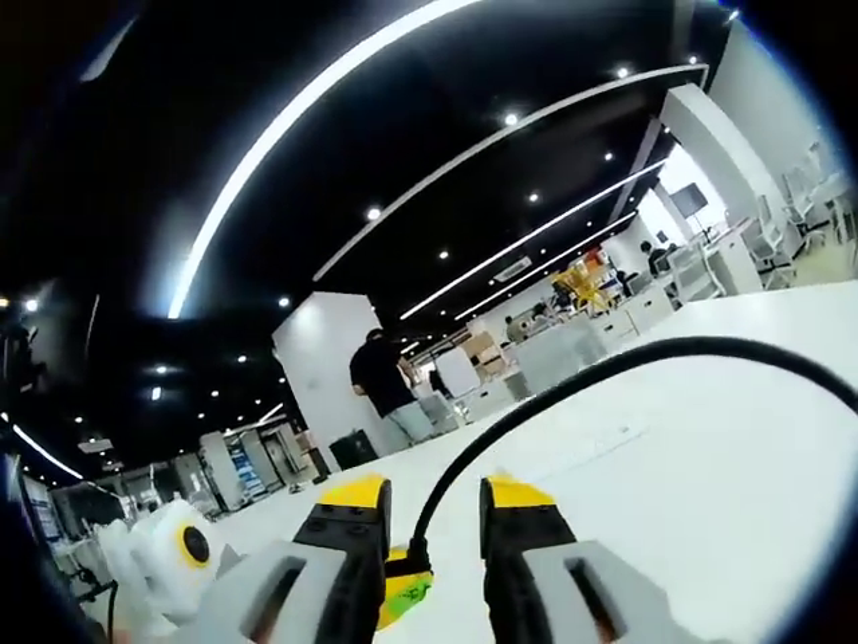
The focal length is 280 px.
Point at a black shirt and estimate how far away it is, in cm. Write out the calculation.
Pixel: (373, 368)
Endpoints: (363, 345), (396, 408)
Size in pixels = √((396 − 363)² + (408 − 345)²) = 71 px
True size ≈ 64.7 cm
Depth = focal length × true size / size in pixels = 280 × 64.7 / 71 = 255.2 cm
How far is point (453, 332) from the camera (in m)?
5.408
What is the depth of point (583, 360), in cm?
128.8
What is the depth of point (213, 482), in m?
4.600
